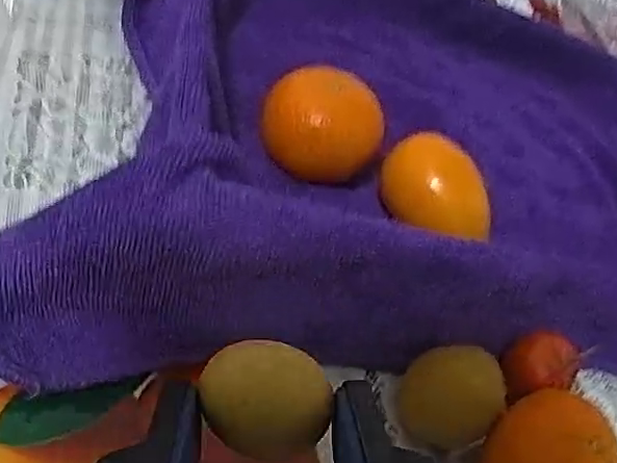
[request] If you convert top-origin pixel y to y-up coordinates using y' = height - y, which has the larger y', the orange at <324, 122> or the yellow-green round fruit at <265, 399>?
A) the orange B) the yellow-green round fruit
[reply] A
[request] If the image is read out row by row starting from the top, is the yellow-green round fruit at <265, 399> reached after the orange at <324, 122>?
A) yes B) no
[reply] A
